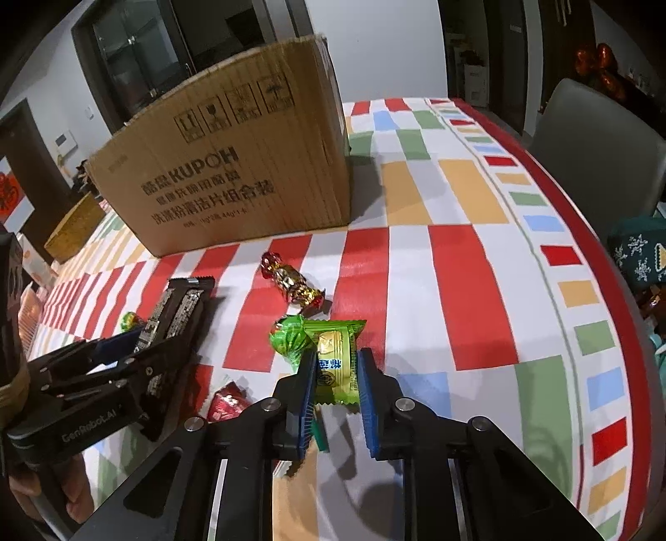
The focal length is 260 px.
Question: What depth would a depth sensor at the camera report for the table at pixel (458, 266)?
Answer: 16.5 cm

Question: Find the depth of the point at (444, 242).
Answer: 18.0 cm

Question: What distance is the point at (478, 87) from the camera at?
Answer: 209.0 cm

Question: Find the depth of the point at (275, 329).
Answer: 14.0 cm

